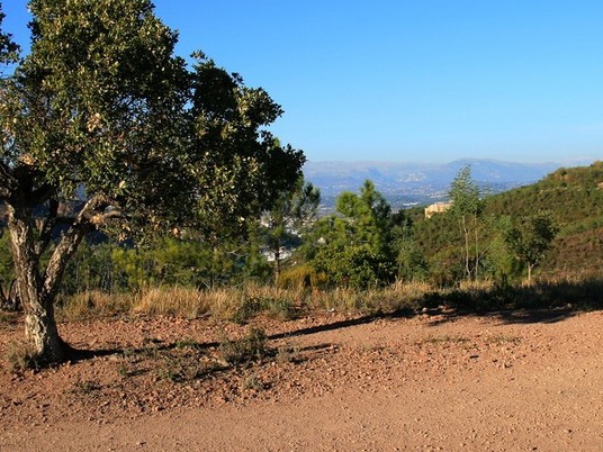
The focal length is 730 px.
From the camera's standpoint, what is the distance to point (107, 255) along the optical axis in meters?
27.4

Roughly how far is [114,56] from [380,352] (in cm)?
479

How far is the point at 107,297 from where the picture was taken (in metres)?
12.6

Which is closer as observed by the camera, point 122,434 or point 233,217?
point 122,434

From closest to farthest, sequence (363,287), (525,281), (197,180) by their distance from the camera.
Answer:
(197,180), (525,281), (363,287)

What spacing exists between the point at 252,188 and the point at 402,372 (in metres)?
2.70

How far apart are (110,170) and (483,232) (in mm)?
21264

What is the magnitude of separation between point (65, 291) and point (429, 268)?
14557mm

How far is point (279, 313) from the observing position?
11662 millimetres

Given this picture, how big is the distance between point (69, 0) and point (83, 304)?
5.95 m

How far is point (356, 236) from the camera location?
2001 cm

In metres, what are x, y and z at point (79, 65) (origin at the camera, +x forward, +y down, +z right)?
(7.08, -1.57, -2.18)

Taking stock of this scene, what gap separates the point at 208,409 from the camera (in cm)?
691

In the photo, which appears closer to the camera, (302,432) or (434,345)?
(302,432)

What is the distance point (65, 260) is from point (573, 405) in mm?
5778

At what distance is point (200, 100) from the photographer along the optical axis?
26.3 ft

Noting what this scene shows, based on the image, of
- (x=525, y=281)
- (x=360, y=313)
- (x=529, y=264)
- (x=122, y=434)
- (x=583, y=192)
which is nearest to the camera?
(x=122, y=434)

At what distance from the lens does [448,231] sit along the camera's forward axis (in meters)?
46.9

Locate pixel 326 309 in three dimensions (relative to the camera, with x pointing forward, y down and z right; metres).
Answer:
(12.17, 1.40, 0.42)

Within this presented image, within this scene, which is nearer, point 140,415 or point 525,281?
point 140,415

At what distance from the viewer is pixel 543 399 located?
282 inches

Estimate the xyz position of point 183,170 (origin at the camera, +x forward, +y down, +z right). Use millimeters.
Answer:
(7542, -579, -1228)

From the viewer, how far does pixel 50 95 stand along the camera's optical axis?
750 centimetres
